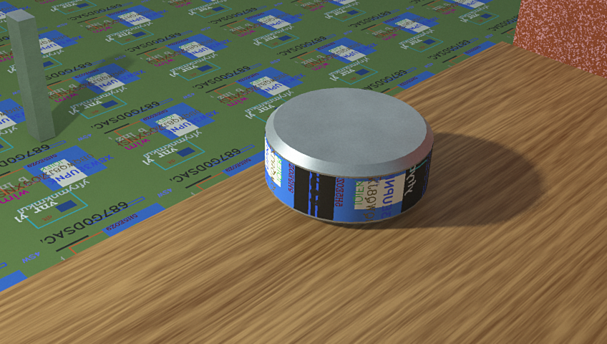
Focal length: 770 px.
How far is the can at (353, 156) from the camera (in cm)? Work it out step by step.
Real size: about 8.1 cm
Edges: (265, 156), (431, 156)
Apparent size = 431 - 265 = 166 px
Distance from the camera = focal length * real size / apparent size = 770 * 8.1 / 166 = 37.6 cm
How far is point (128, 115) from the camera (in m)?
1.90
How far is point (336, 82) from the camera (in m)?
2.08
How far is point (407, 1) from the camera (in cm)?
260.5
